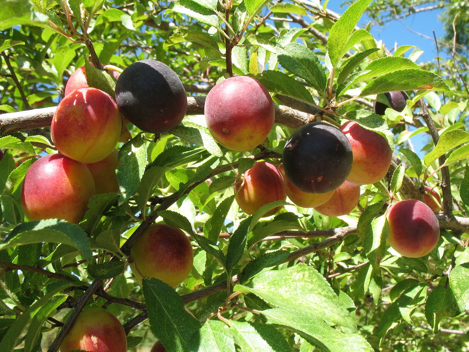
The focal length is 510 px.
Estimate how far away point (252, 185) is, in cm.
27.7
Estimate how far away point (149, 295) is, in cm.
21.2
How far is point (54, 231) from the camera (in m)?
0.17
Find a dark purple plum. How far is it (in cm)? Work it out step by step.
Position in the image: (151, 96)
Edges: (127, 67), (175, 126)
Apparent size = √((175 − 127)² + (126 − 67)²) = 76 px
Physical size ≈ 3.2 cm
Distance from the camera = focal length × physical size / apparent size = 510 × 3.2 / 76 = 21.5 cm
